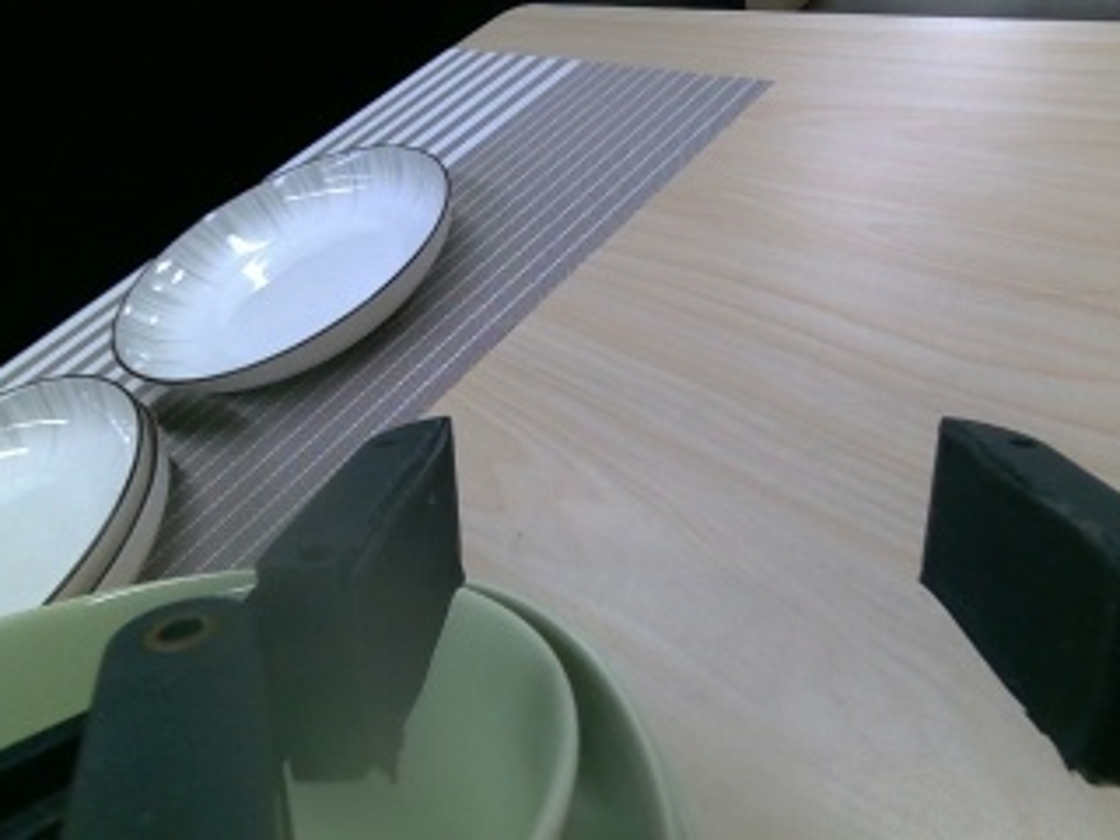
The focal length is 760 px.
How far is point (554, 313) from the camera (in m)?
0.334
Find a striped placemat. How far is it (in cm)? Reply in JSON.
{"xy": [561, 134], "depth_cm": 44.4}
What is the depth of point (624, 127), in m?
0.428
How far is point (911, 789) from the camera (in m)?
0.177
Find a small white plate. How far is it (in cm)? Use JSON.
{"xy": [278, 281], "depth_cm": 42.0}
